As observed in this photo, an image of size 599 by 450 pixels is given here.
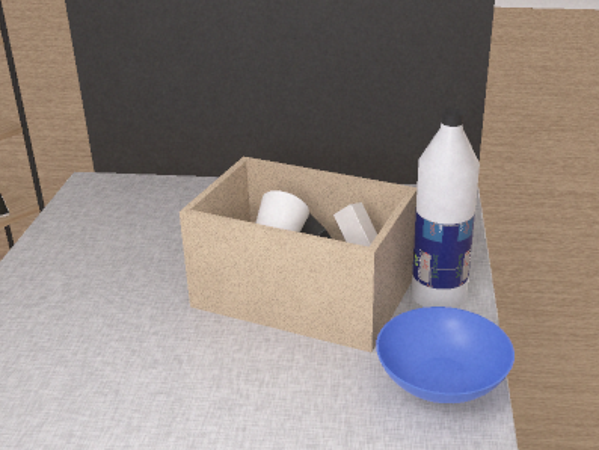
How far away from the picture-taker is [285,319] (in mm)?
1183

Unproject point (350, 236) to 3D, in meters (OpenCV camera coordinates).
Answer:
(0.077, 0.017, 1.187)

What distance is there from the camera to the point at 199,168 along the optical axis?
177.6cm

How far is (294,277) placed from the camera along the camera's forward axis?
1136 mm

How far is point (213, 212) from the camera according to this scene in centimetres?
124.1

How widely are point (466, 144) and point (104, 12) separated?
864mm

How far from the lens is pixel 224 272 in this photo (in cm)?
118.9

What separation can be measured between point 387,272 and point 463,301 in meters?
0.174

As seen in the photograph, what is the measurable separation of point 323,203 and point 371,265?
0.797 feet

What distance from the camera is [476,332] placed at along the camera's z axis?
1.125 m

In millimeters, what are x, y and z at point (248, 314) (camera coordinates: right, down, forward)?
(-77, 136, 1210)

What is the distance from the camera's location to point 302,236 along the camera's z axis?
3.609 ft

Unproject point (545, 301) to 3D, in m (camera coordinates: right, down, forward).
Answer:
(0.772, 0.240, 2.467)

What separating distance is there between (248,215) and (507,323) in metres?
1.282

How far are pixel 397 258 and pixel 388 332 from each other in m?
0.123

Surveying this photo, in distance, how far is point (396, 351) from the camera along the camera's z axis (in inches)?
43.82

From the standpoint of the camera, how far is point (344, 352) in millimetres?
1147
